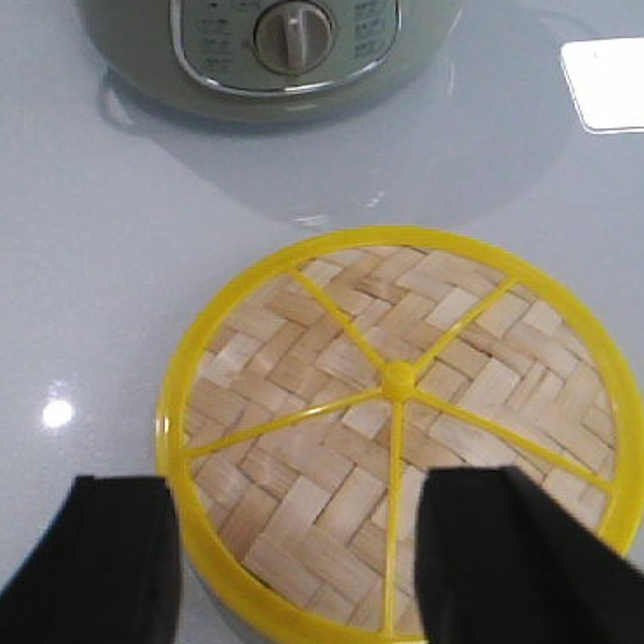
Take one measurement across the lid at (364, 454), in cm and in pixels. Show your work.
True size ~ 22.0 cm
Endpoints: (195, 565), (587, 311)
Size in pixels = sqrt((587 - 195)**2 + (565 - 311)**2) = 467 px
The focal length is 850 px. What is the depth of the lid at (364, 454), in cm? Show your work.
Distance from the camera = focal length * true size / size in pixels = 850 * 22.0 / 467 = 40.0 cm
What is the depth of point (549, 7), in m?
0.588
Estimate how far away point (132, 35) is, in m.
0.474
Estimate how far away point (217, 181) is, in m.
0.506
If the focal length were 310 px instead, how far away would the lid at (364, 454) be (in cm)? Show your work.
Distance from the camera = focal length * true size / size in pixels = 310 * 22.0 / 467 = 14.6 cm
